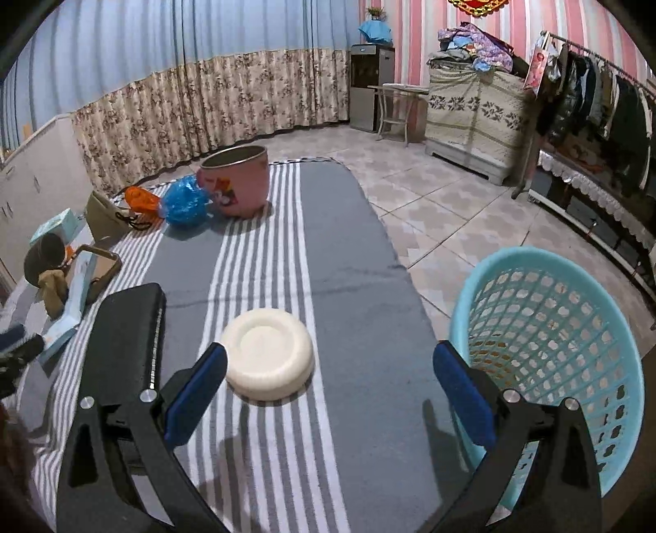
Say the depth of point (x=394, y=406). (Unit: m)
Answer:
It's roughly 0.128m from the lens.
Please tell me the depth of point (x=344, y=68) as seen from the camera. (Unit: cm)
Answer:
It's about 214.7cm away.
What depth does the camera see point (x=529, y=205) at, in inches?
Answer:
Roughly 52.3in.
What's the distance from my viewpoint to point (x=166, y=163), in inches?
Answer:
The depth is 70.9in.
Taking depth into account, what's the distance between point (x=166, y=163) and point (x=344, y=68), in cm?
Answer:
Around 210.5cm.
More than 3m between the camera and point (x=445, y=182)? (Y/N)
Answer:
N
